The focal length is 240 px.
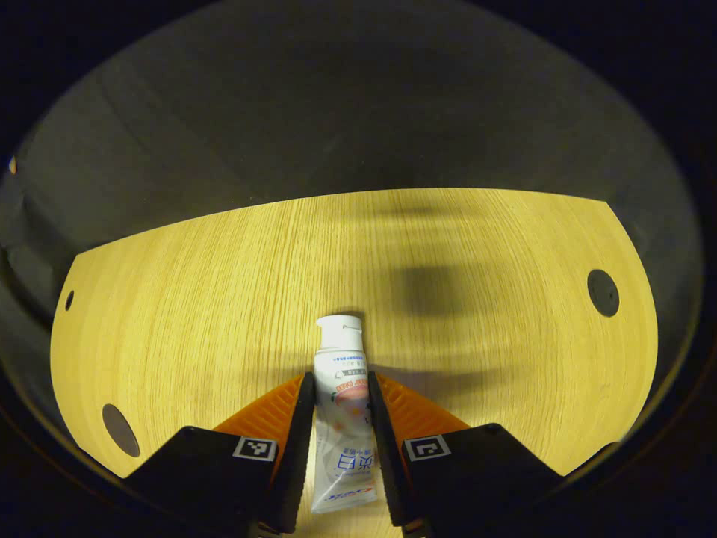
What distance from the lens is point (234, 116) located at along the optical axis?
12.4cm

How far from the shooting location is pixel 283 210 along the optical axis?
24.5 cm

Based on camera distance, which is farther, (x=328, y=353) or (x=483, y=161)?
(x=483, y=161)

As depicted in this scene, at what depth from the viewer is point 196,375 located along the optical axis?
15.6cm

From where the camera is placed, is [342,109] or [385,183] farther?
[385,183]

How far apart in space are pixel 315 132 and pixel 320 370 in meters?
0.191

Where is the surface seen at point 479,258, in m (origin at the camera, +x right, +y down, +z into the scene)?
(0.106, -0.011, 0.190)

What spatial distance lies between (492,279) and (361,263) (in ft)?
0.370

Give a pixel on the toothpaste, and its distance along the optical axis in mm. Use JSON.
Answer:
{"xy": [343, 396], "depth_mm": 123}

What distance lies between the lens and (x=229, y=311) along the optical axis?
0.618 feet

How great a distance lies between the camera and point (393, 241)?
20.8cm

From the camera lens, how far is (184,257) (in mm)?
234

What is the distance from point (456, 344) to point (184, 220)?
1.141 feet

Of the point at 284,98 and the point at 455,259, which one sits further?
the point at 455,259

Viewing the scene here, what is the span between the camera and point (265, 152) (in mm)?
166

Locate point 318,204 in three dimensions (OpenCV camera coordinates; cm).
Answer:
(-4.2, -7.8, 24.2)

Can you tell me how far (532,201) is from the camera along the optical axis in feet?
0.712

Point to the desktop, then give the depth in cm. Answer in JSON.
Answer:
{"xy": [199, 299], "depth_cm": 19.9}

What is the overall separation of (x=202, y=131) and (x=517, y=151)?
0.883 feet
